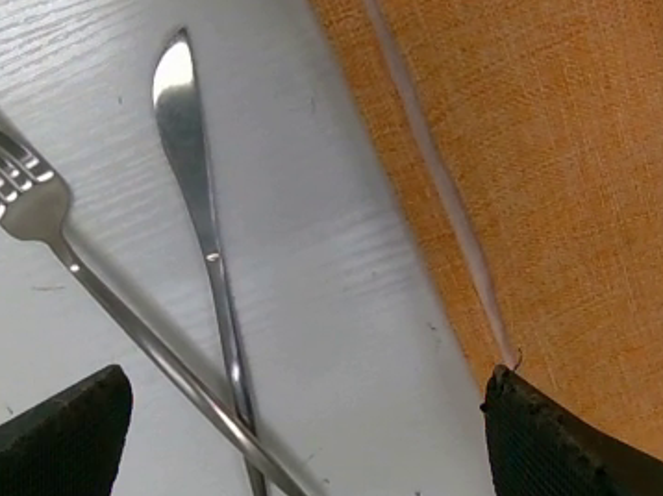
What's the depth of pixel <567, 124> in this frame? Round it.
Answer:
Its depth is about 26 centimeters.
Estimate the real-world distance between pixel <87, 474> and pixel <312, 71>. Round it.
Answer:
roughly 16 centimeters
From where this photo was taken, how far away is pixel <312, 71>? Round it.
Answer:
That's 25 centimeters.
